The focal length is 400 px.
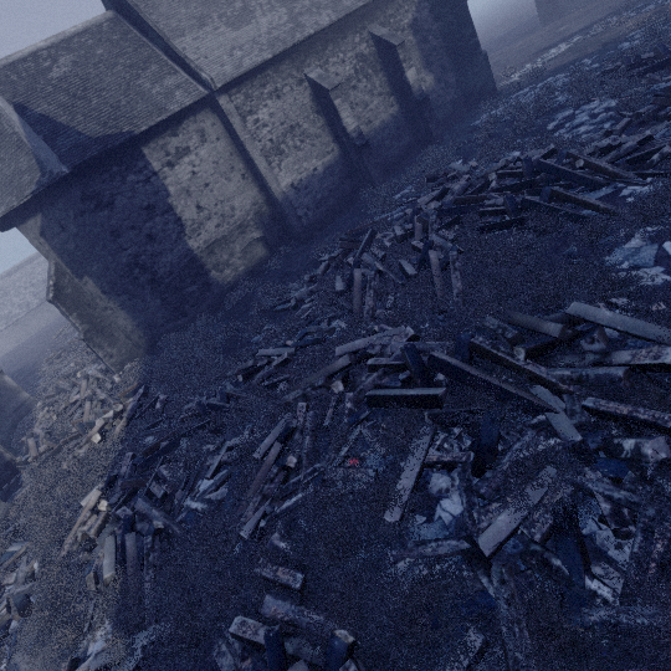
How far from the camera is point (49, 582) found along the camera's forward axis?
725 centimetres

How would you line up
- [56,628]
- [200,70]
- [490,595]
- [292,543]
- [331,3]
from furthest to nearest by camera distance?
[331,3]
[200,70]
[56,628]
[292,543]
[490,595]

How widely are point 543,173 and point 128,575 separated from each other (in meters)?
12.3

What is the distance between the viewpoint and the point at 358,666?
12.2 feet

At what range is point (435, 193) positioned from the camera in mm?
12809

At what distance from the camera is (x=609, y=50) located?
1738cm

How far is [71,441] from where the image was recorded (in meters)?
12.2

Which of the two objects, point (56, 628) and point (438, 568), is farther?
point (56, 628)

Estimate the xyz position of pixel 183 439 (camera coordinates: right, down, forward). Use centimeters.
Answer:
(-352, 237, 903)

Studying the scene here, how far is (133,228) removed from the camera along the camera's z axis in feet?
46.9

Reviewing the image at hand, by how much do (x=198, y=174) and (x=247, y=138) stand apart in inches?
97.7

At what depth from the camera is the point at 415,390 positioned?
20.1 feet

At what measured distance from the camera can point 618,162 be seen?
9.35m

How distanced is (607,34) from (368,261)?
19.9m

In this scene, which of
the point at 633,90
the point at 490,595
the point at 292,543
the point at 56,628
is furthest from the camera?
the point at 633,90

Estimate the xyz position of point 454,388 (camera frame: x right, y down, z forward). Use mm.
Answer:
(1718, 760, 5981)

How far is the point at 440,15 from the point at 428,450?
22912 millimetres

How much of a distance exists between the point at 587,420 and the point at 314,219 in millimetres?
14943

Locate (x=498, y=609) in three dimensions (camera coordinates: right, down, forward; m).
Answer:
(1.46, 2.47, 3.80)

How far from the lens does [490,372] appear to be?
5.92 m

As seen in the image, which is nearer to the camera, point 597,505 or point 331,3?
point 597,505

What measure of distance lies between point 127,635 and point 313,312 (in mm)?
7209

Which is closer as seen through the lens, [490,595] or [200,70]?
[490,595]
